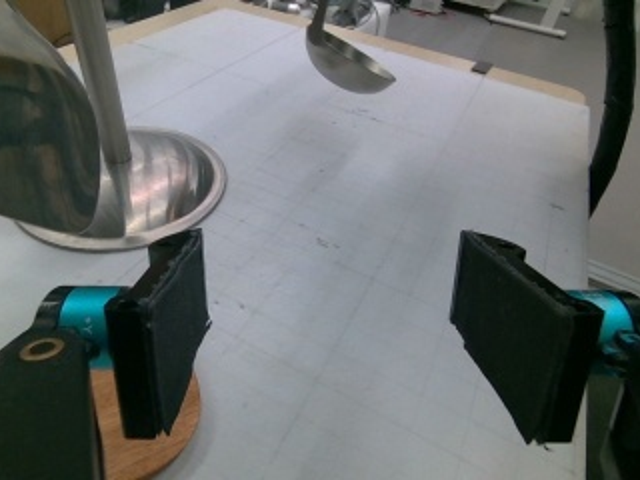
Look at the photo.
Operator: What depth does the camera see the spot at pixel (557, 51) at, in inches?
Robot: 102.1 inches
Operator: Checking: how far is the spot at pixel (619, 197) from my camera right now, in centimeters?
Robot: 152.4 centimeters
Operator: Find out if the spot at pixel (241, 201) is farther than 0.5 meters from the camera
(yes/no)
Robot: No
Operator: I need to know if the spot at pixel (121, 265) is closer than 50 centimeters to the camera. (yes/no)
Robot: Yes
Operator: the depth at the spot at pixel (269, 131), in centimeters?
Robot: 38.4 centimeters
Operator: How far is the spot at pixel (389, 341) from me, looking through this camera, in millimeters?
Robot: 238 millimeters
